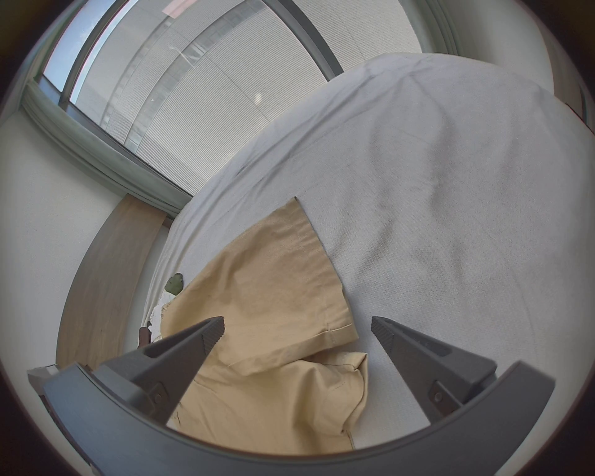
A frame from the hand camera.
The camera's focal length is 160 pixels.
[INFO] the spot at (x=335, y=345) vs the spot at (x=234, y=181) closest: the spot at (x=335, y=345)
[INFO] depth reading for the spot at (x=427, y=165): 15.4 cm
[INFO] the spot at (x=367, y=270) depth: 15.0 cm
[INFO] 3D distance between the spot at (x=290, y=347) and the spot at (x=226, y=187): 57.7 cm
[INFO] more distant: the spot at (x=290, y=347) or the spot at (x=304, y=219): the spot at (x=304, y=219)
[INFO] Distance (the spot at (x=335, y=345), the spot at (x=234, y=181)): 58.7 cm
